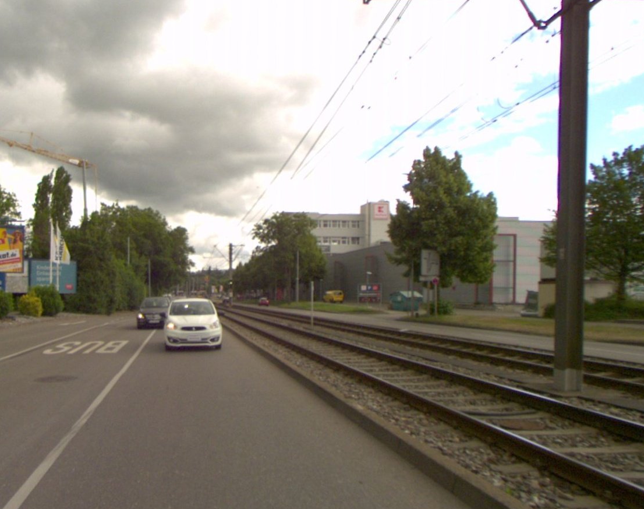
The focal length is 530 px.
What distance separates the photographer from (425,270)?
1526 inches

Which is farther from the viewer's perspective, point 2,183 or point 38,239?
point 2,183

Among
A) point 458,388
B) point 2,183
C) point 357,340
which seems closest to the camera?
point 458,388

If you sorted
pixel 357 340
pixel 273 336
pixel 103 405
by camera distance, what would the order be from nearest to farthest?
pixel 103 405
pixel 357 340
pixel 273 336

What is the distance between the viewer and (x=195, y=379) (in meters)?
10.0

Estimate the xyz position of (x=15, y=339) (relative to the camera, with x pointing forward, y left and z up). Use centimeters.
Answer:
(1800, 1180, -318)

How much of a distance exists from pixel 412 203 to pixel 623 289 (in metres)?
12.9

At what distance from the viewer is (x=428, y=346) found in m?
17.7

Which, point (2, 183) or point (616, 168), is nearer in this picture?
point (616, 168)

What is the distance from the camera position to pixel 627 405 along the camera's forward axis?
28.7ft

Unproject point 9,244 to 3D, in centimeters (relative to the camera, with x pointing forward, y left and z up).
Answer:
(2682, 1769, 74)

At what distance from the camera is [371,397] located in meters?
8.29

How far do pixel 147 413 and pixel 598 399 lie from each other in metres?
6.74

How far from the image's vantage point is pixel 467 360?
13.3 metres

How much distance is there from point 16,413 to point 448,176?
117 feet

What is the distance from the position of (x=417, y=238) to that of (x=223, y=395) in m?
34.9

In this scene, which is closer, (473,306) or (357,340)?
(357,340)

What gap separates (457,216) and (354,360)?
2629cm

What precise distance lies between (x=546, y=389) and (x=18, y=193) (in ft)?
226

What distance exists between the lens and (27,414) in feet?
22.1

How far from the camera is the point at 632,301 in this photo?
35.9 meters

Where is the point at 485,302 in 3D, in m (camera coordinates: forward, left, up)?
(63.83, -16.25, -5.48)

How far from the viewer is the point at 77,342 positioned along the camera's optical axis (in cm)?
1765
